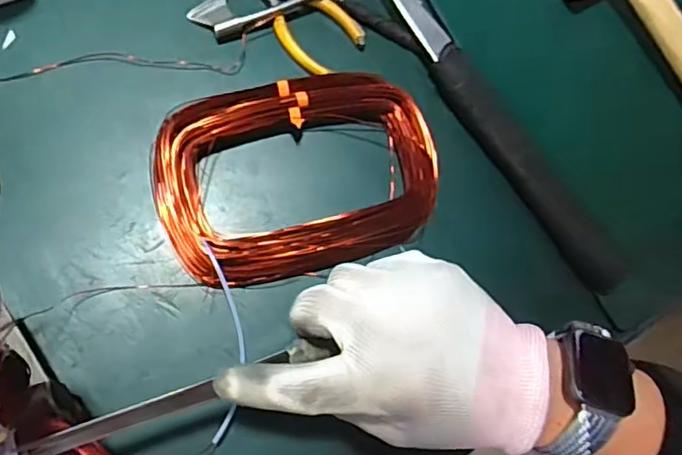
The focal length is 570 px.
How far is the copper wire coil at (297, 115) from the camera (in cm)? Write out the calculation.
Edges: (152, 180), (438, 180)
Real size ≈ 18.4 cm
Size in the image = 438 - 152 = 286 px
Distance = focal length * real size / size in the image = 570 * 18.4 / 286 = 36.7 cm
